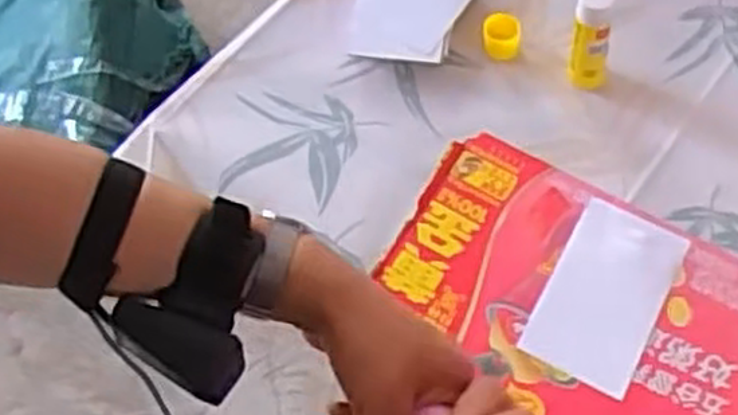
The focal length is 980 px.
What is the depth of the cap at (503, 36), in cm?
82.2
